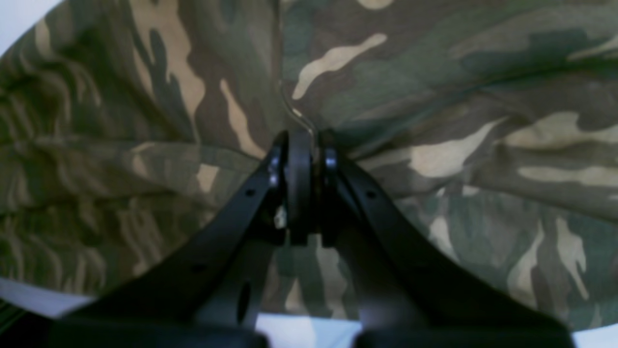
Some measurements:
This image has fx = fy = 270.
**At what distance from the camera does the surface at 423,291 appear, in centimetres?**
Approx. 5.1 cm.

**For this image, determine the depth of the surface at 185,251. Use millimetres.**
Approx. 60 mm.

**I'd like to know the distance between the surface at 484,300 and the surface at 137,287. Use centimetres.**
Approx. 6.6 cm.

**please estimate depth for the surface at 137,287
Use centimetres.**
Approx. 5.0 cm.

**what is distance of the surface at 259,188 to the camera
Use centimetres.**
Approx. 8.3 cm.

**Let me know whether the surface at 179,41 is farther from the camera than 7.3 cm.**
Yep.

